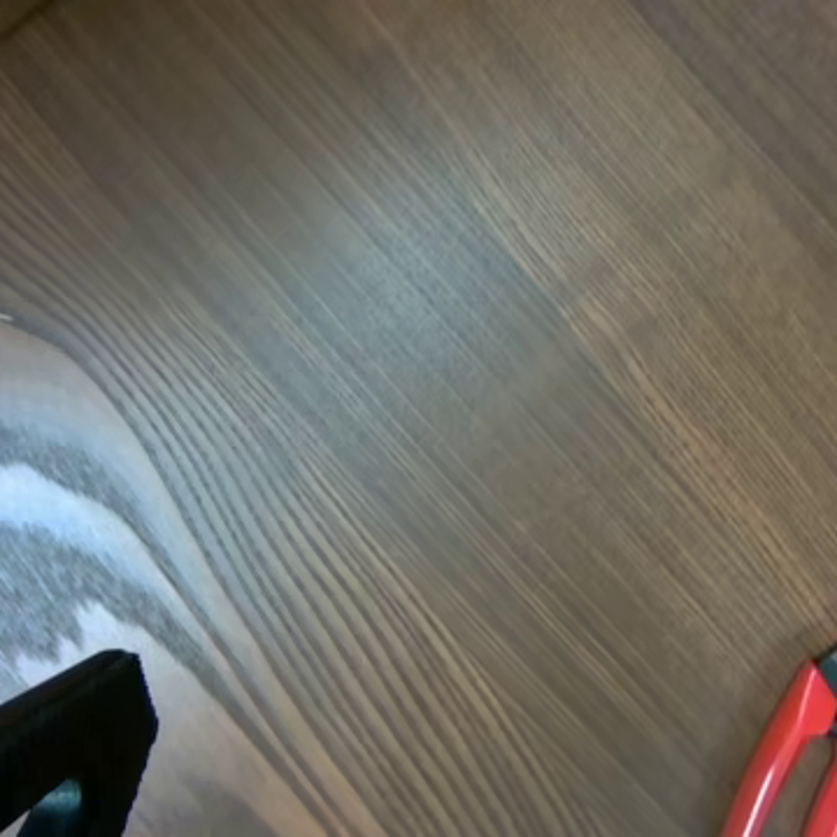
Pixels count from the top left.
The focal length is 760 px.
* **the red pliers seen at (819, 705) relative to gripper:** Right: 125 millimeters, then down: 167 millimeters, then forward: 153 millimeters.
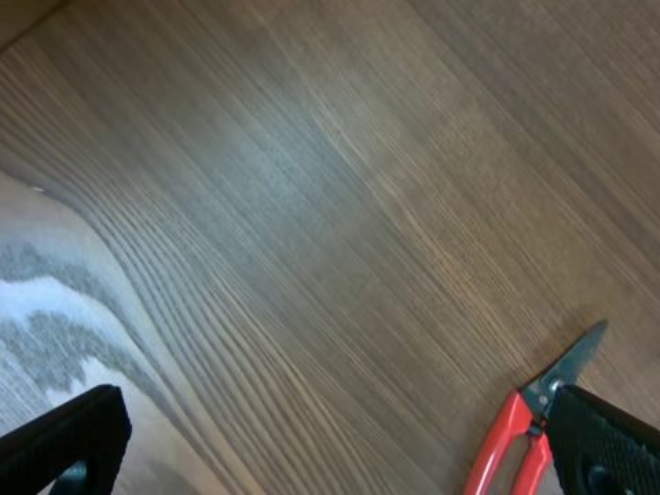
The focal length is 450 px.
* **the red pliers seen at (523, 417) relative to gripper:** Right: 125 millimeters, then down: 167 millimeters, then forward: 153 millimeters.
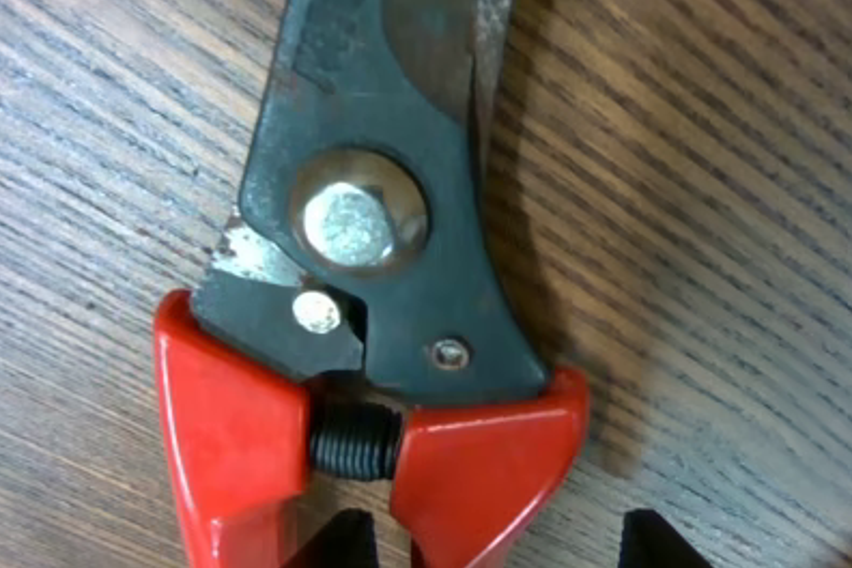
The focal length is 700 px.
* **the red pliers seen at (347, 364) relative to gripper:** Left: 16 millimeters, then up: 32 millimeters, then back: 5 millimeters.
